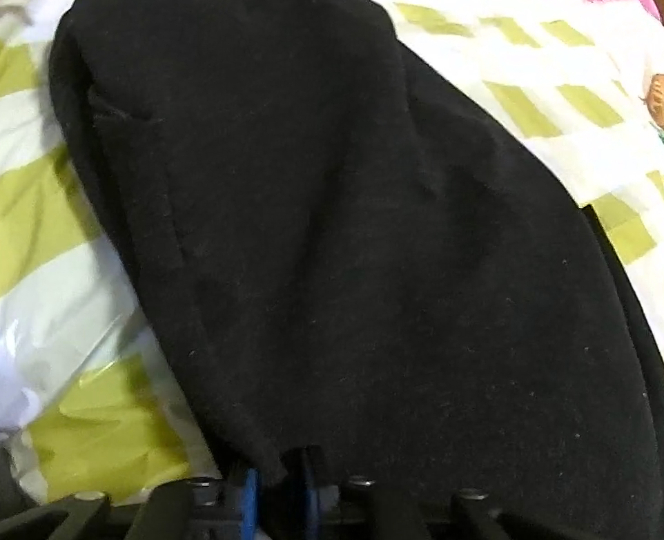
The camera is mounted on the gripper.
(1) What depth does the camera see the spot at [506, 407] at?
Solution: I'd say 6.3 in.
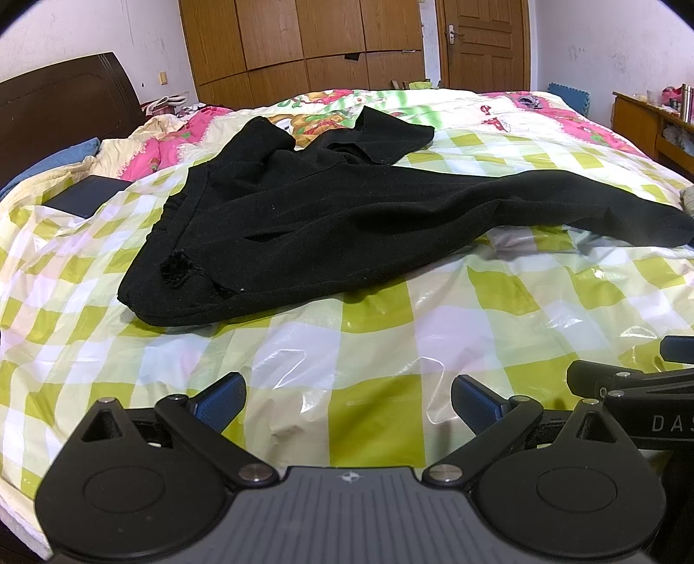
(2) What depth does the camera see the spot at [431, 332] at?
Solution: I'd say 8.0 in.
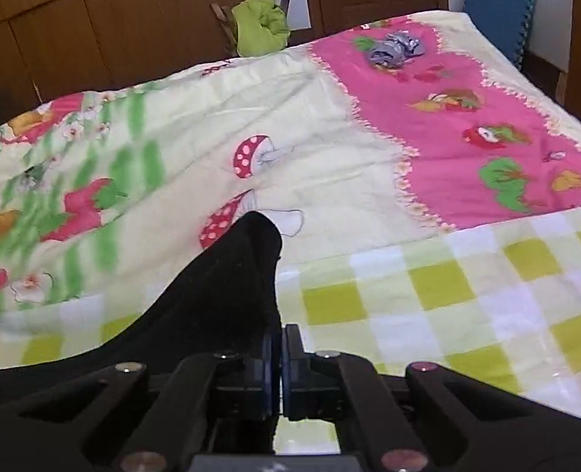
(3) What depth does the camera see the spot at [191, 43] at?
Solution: I'd say 70.7 in.
